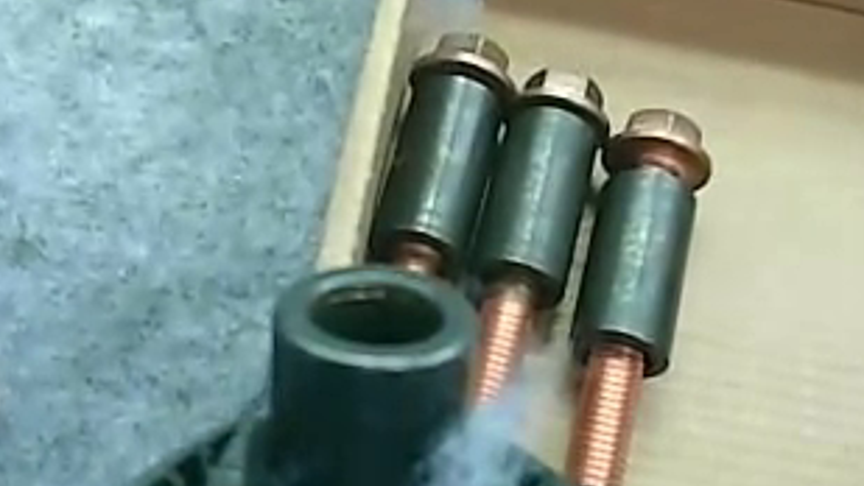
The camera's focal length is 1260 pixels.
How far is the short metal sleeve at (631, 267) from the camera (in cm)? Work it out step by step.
True size ≈ 1.7 cm
Edge pixels: (588, 259), (684, 278)
Size in pixels = √((684 − 588)² + (278 − 259)²) = 98 px
Depth = focal length × true size ÷ size in pixels = 1260 × 1.7 ÷ 98 = 21.9 cm
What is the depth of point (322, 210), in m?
0.239
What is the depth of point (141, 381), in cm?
21.8
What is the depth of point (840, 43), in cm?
27.2
